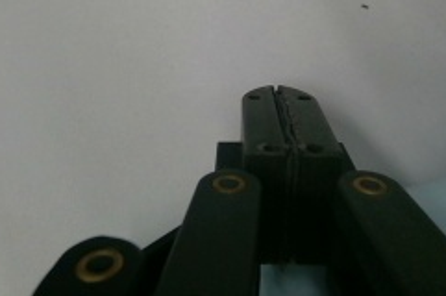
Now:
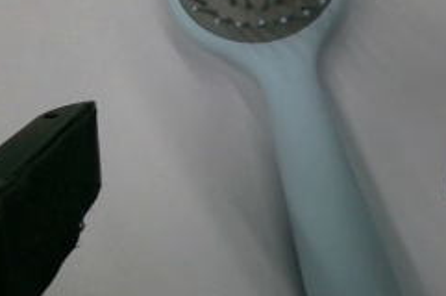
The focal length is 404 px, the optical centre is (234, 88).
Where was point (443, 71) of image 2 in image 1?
out of view
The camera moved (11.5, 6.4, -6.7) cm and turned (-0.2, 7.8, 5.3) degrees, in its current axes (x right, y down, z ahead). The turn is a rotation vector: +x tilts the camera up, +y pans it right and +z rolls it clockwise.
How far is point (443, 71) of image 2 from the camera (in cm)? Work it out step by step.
Same point in image 1: out of view, so can't triangulate
Estimated depth ≈ 15.4 cm
